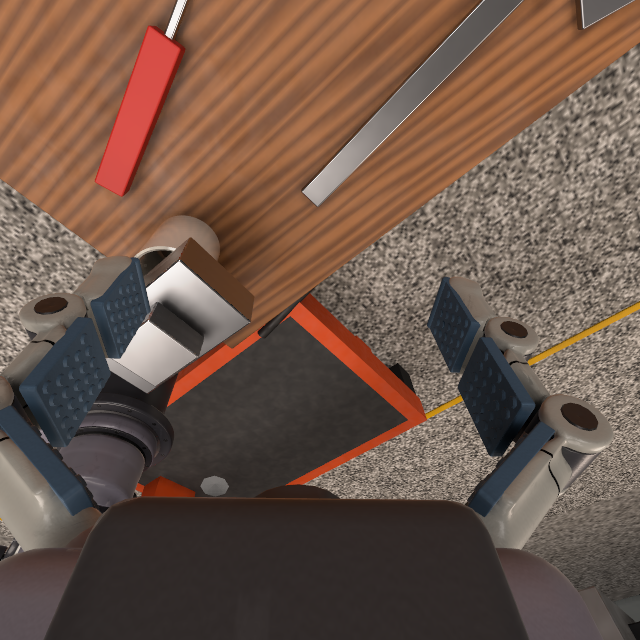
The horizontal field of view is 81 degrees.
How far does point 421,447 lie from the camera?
7.094 ft

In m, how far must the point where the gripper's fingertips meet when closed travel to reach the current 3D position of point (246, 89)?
0.30

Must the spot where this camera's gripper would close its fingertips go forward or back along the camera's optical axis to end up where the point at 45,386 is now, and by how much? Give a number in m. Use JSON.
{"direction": "back", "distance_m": 0.056}

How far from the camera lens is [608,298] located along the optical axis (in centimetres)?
158.9

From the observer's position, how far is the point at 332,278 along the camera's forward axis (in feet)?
4.78

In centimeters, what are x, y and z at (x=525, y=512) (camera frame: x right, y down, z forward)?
(4.0, 3.8, 7.4)

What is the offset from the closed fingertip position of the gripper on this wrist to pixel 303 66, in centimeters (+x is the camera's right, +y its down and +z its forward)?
(-0.5, -21.9, 20.0)

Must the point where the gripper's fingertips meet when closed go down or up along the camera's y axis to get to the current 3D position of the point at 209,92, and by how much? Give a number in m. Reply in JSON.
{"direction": "up", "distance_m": 0.201}

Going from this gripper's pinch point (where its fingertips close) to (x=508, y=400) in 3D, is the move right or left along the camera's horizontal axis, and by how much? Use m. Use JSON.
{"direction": "right", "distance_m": 0.057}

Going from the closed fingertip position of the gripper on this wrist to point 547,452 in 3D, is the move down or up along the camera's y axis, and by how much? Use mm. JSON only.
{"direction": "down", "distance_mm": 38}

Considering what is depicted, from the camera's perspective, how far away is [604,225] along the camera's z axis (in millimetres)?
1385

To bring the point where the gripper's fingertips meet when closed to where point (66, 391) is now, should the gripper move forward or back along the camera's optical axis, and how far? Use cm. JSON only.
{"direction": "back", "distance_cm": 4.9}

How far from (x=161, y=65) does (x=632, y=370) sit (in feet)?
7.69

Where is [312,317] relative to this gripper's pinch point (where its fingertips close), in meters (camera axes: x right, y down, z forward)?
(-0.015, 0.002, 1.076)

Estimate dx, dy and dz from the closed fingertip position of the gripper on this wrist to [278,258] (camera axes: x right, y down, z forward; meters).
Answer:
(-0.041, -0.064, 0.313)

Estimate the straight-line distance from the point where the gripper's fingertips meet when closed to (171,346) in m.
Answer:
0.22

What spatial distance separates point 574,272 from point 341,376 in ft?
3.38

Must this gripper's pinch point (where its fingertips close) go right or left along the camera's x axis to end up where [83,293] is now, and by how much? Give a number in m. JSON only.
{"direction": "left", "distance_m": 0.058}

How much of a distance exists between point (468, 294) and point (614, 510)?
368.8 cm

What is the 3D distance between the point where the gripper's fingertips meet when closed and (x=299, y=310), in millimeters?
1059
